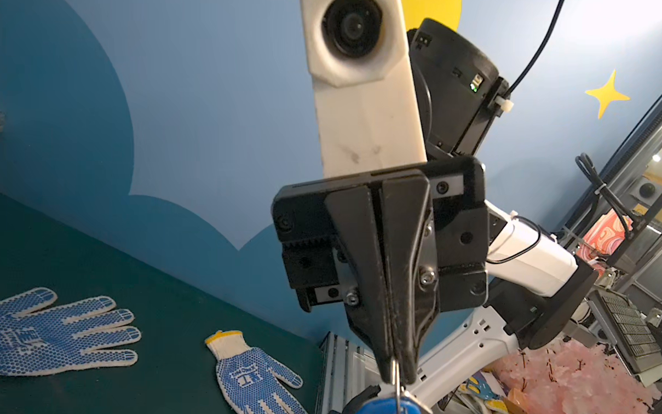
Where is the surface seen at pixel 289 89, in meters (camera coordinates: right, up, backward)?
(-0.064, 0.171, -0.658)

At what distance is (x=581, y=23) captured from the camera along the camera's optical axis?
1.938 feet

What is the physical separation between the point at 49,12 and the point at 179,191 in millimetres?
283

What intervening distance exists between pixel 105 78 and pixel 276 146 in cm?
27.6

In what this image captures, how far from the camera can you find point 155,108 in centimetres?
68.2

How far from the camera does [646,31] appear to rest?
0.588 meters

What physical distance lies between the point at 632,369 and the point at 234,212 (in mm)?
741

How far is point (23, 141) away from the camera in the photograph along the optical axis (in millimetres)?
707

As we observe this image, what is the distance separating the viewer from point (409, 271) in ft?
0.414

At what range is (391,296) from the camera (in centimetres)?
12.3

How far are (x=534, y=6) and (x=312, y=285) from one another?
0.601 meters

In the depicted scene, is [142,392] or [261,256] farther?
[261,256]

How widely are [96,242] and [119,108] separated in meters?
0.216

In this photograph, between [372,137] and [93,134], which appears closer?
[372,137]

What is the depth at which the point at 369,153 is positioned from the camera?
168 millimetres

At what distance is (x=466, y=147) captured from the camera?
23.8 cm

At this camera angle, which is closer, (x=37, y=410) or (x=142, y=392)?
(x=37, y=410)

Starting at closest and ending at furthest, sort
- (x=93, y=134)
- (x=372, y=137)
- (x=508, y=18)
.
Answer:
(x=372, y=137) → (x=508, y=18) → (x=93, y=134)

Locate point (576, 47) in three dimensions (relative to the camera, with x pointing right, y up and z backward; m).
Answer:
(0.390, 0.230, -0.600)

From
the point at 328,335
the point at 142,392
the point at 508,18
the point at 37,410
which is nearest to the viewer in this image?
the point at 37,410

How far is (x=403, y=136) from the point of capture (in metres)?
0.163

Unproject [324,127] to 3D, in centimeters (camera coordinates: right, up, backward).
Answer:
(-0.2, 2.9, -16.5)
